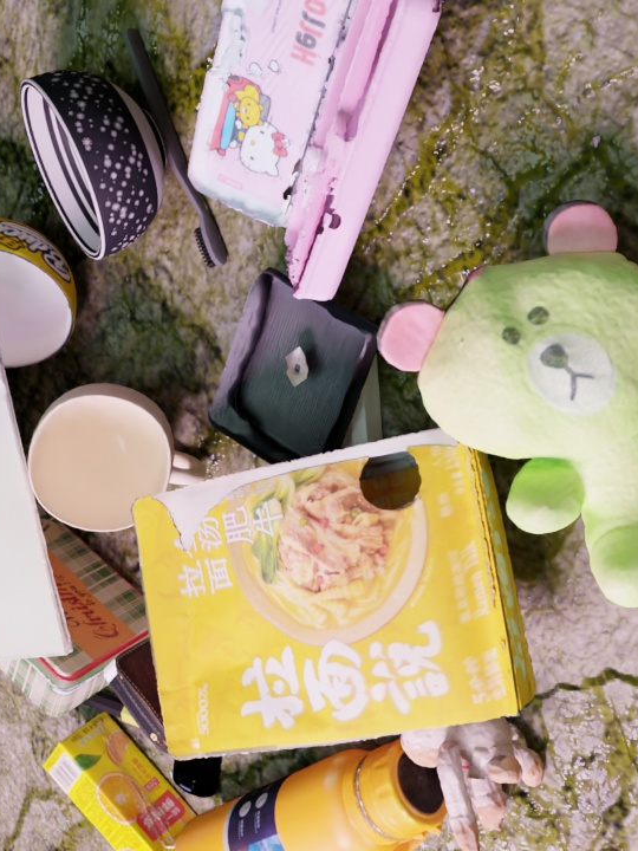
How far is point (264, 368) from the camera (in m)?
0.667
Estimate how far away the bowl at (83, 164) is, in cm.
71.3
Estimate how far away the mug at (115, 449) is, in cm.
76.8
